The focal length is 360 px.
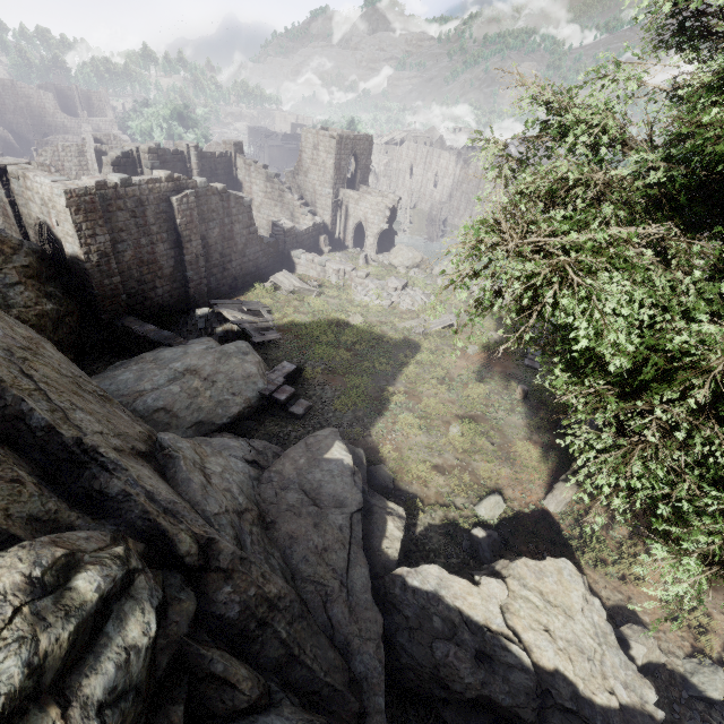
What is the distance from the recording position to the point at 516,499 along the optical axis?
12.0 metres

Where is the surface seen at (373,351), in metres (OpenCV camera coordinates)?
(0.64, -0.58, 19.52)

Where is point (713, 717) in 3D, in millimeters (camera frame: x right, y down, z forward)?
(7410, 7505, 7637)

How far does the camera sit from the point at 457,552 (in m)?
10.4

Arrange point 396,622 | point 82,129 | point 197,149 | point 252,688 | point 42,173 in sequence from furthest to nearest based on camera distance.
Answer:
point 82,129 → point 197,149 → point 42,173 → point 396,622 → point 252,688

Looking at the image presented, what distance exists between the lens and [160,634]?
182 inches

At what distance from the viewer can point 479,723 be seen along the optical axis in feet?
23.8

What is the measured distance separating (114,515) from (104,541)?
1.37 metres

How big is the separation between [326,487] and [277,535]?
1.98 m

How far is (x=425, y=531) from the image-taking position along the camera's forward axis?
1088 cm

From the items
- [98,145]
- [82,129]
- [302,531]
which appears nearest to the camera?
[302,531]

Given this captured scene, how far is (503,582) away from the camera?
781 centimetres

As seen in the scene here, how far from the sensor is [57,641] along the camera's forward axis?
3.33 m

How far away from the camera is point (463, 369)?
18562 mm

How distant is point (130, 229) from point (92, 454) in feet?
50.7

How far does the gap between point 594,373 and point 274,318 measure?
1863 centimetres

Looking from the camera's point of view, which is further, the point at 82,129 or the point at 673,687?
the point at 82,129

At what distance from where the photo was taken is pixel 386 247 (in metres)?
38.7

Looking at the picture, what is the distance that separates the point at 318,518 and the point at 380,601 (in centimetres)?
231

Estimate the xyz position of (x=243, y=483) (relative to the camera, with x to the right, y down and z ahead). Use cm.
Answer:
(-314, 323, 962)

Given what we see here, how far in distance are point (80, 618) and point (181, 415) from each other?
10.4 meters

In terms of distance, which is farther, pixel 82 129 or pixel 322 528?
pixel 82 129

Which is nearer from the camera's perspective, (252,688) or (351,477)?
(252,688)
